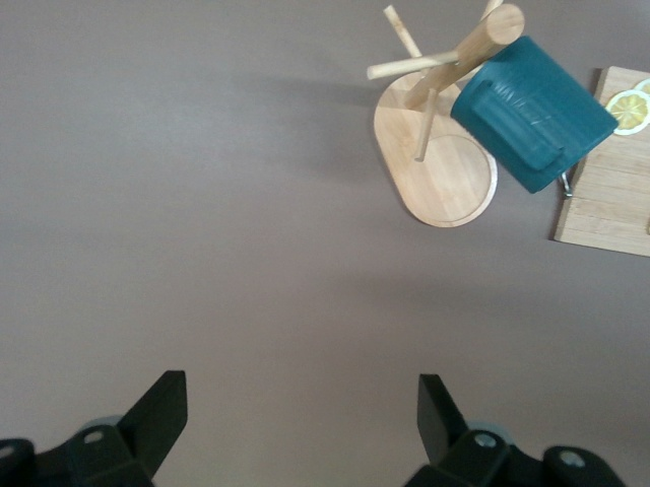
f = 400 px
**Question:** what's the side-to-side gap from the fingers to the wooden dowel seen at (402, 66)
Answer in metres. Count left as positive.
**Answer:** -0.066

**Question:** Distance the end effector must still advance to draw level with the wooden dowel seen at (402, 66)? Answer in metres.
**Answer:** 0.146

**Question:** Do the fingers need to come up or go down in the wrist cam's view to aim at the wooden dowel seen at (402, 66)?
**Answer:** up

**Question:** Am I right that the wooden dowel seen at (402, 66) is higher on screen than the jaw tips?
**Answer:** yes

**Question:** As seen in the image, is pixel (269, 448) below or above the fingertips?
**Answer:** below

